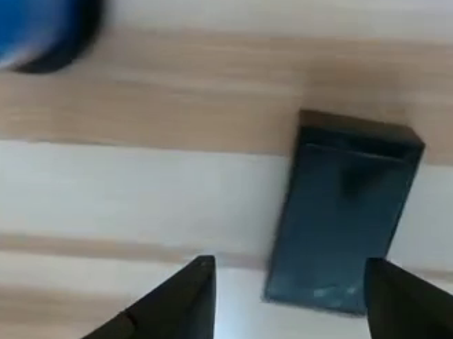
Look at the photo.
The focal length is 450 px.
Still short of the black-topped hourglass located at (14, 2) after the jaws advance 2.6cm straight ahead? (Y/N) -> N.
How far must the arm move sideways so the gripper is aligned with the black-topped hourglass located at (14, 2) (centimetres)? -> Left: 6.2cm.
